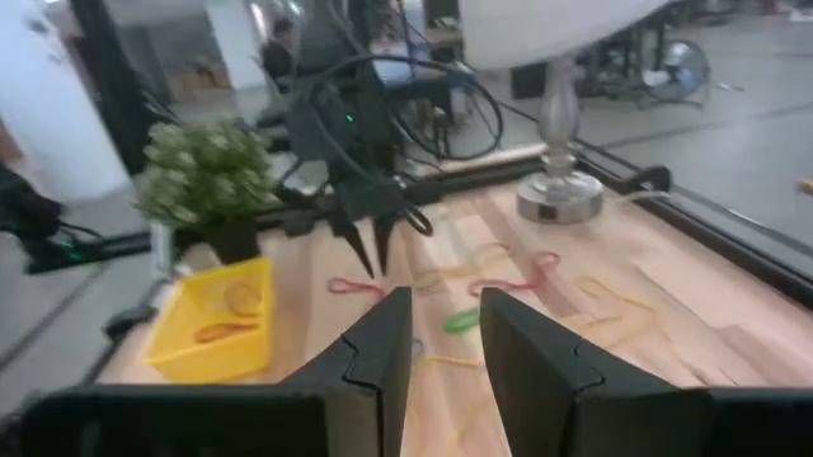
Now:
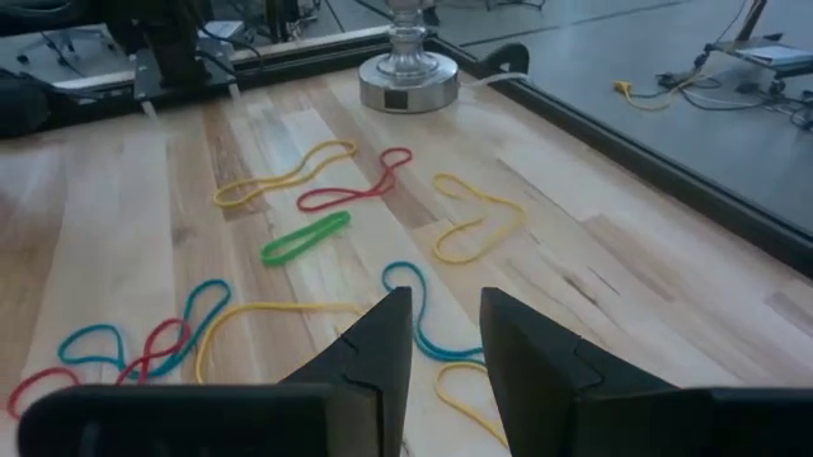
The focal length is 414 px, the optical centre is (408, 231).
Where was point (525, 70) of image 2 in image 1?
[666, 188]
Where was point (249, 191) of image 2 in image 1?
[434, 277]
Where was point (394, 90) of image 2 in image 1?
[546, 205]
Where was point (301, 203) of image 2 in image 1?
[471, 289]
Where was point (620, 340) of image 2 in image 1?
hidden
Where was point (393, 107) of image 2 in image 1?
[544, 218]
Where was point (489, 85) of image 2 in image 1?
[631, 201]
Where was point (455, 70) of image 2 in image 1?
[599, 189]
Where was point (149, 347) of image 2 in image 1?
hidden
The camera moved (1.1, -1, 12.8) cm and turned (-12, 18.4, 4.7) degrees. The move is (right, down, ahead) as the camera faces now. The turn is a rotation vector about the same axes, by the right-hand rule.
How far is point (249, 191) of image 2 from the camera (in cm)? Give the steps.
Match in image 1: (434, 277)
Lens distortion: small
Without the rotation = (434, 277) rotated by (12, -18.4, -4.7) degrees = (298, 193)
Disparity in x = 298 - 249 = 49 px
Pixels from centre = 298 - 408 = -110 px
Depth = (focal length * move right - pixels from centre * move ahead) / disparity = (414 * 1.1 - (-110) * 12.8) / 49 = (455.4 - (-1408)) / 49 = 1863.4 / 49 = 38.0 cm
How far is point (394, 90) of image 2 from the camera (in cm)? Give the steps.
Match in image 1: (546, 205)
Lens distortion: small
Without the rotation = (546, 205) rotated by (12, -18.4, -4.7) degrees = (404, 113)
Disparity in y = 113 - 90 = 23 px
Pixels from centre = 113 - 231 = -118 px
Depth = (focal length * move down - pixels from centre * move ahead) / disparity = (414 * (-1) - (-118) * 12.8) / 23 = (-414 - (-1510.4)) / 23 = 1096.4 / 23 = 47.7 cm
